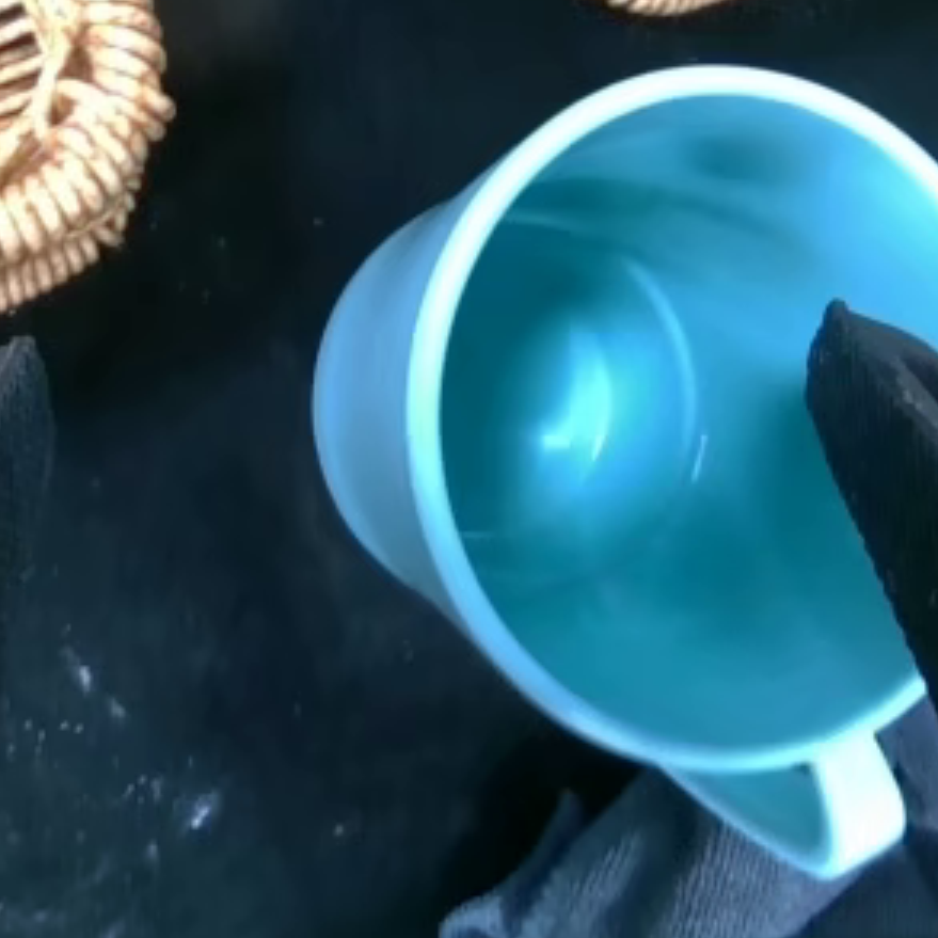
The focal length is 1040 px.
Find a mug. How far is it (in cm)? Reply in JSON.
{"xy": [568, 443], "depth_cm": 19.9}
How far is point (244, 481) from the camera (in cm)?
19.5
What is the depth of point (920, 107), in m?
0.224
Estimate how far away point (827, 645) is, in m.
0.130
